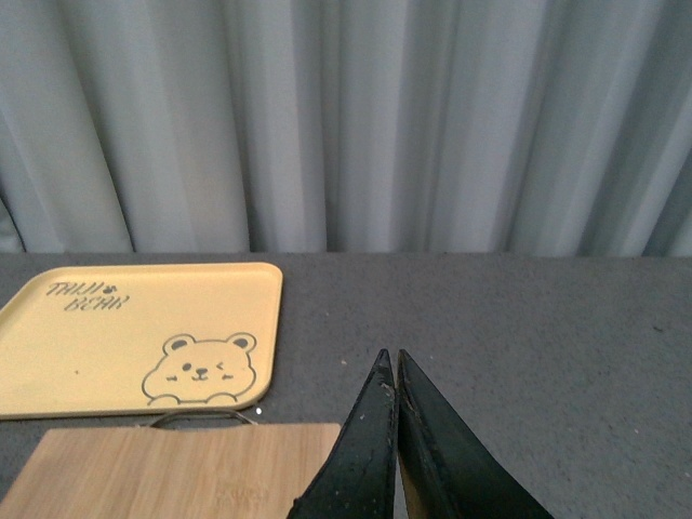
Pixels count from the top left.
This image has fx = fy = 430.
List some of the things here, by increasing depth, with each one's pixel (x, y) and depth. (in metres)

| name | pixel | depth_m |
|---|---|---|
| wooden cutting board | [242, 471] | 0.318 |
| gray curtain | [547, 128] | 0.563 |

